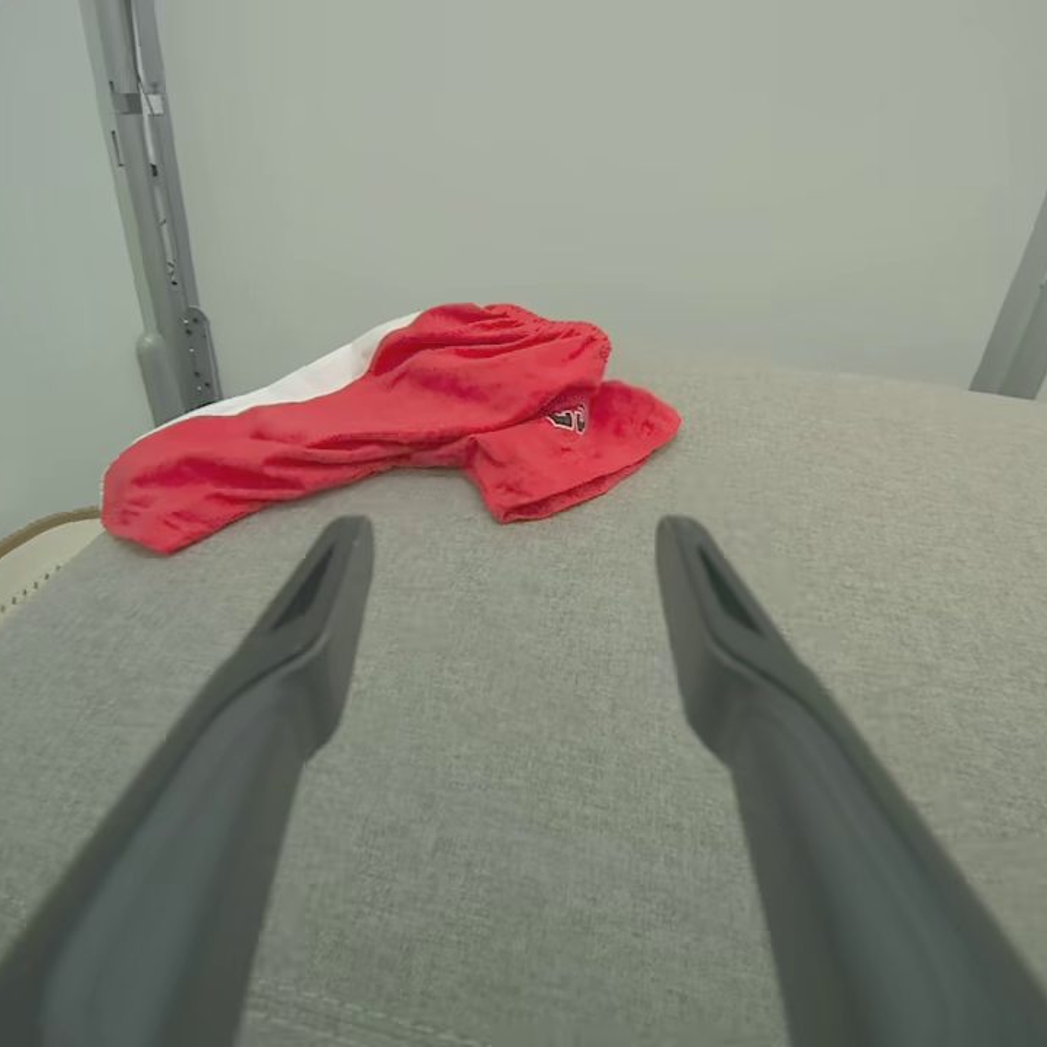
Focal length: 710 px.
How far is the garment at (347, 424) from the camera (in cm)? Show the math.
Actual size ≈ 28.6 cm
Edges: (133, 444), (656, 397)
Apparent size = √((656 − 133)² + (444 − 397)²) = 525 px
Depth = focal length × actual size ÷ apparent size = 710 × 28.6 ÷ 525 = 38.7 cm
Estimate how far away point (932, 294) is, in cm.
75.1
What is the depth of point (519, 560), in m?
0.306
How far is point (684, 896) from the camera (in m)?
0.203
